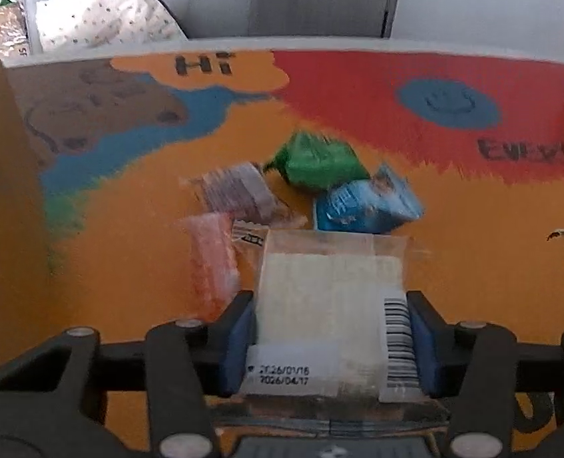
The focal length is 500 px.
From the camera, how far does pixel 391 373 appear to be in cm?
12.5

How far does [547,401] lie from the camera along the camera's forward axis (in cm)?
20.4

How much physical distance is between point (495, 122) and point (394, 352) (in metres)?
0.33

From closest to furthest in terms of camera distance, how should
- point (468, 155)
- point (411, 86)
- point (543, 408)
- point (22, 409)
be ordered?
point (22, 409) → point (543, 408) → point (468, 155) → point (411, 86)

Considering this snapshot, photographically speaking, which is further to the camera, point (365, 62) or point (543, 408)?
point (365, 62)

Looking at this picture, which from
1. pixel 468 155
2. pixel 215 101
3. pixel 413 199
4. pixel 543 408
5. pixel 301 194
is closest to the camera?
pixel 543 408

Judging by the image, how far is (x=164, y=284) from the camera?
0.813 ft

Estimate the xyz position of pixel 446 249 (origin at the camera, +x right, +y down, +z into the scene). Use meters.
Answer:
(0.095, 0.013, 0.277)

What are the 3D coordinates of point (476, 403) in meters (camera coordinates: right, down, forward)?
(0.030, 0.028, 0.071)

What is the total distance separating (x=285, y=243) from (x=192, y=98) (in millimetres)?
257

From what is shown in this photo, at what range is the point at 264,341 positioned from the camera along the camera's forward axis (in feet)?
0.44

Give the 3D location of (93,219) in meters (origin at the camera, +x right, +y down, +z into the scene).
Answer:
(-0.111, -0.004, 0.278)

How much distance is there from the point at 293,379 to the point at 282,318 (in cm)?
2.0

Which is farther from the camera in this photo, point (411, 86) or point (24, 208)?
point (411, 86)

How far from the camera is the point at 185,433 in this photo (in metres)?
0.07

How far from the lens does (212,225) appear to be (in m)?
0.23

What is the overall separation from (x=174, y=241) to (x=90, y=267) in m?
0.05

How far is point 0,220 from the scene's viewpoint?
0.17 meters

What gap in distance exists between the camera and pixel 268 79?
0.42 meters

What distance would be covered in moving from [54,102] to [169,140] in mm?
122

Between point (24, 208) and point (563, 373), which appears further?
point (24, 208)

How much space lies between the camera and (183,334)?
0.337 ft

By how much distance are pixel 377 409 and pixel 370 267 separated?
0.05m
